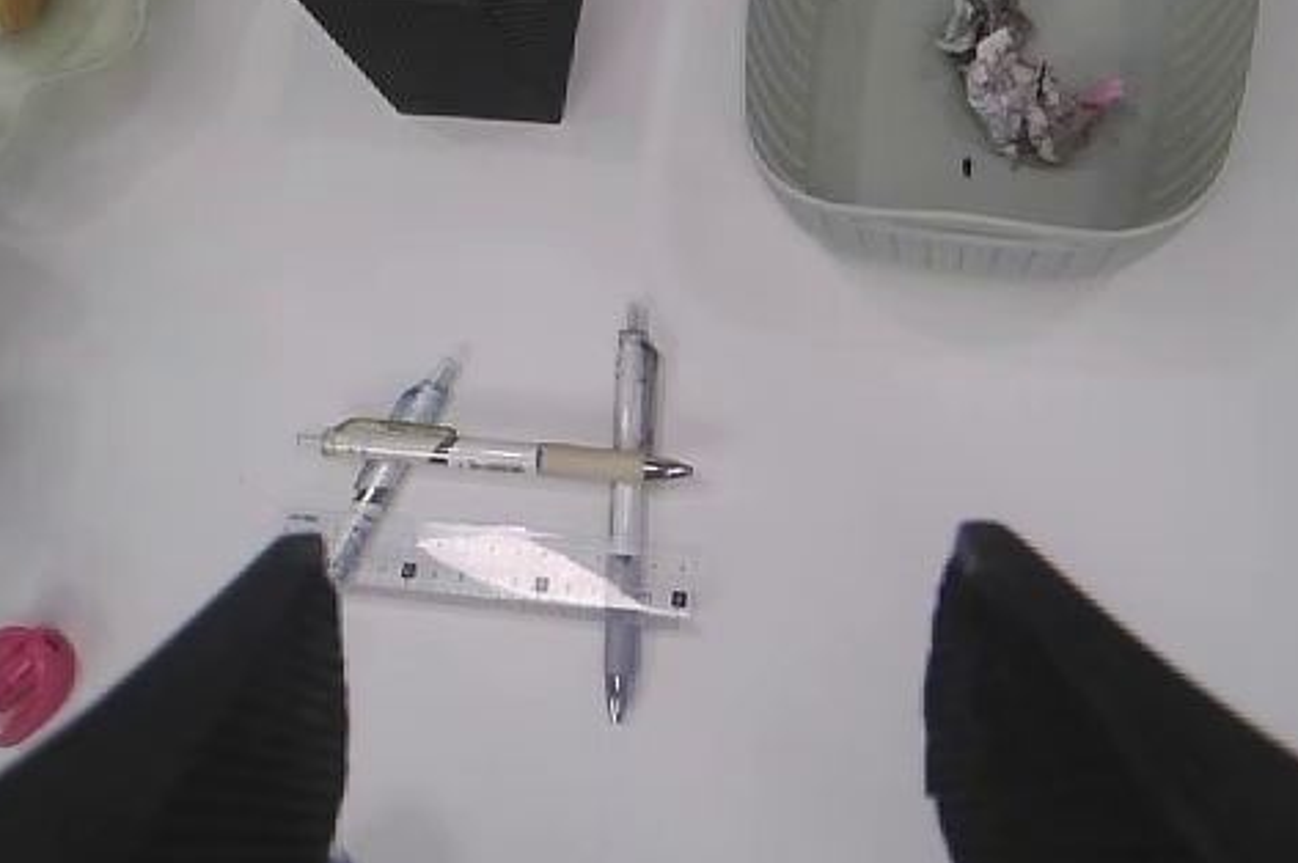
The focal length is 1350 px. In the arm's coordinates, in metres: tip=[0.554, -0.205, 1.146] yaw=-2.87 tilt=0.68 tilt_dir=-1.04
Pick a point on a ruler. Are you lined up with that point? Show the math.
Ruler: at (510, 567)
Spot straight below the gripper: (822, 587)
Gap right in the image ≈ -0.112 m
Gap up in the image ≈ 0.008 m
Image right, in the arm's axes = (cos(yaw), sin(yaw)) = (cos(-2.87), sin(-2.87)) = (-0.963, -0.268)
Image up, in the arm's axes = (-sin(yaw), cos(yaw)) = (0.268, -0.963)
Move = gap right × image right + gap up × image up = -0.112 × (-0.963, -0.268) + 0.008 × (0.268, -0.963) = (0.110, 0.022) m
Goal = tip + move = (0.554, -0.205) + (0.110, 0.022) = (0.664, -0.183) m
Distance to move = √(0.110² + 0.022²) = 0.112 m
Lined up (within 0.02 m)? 0.112 ≥ 0.02, so no
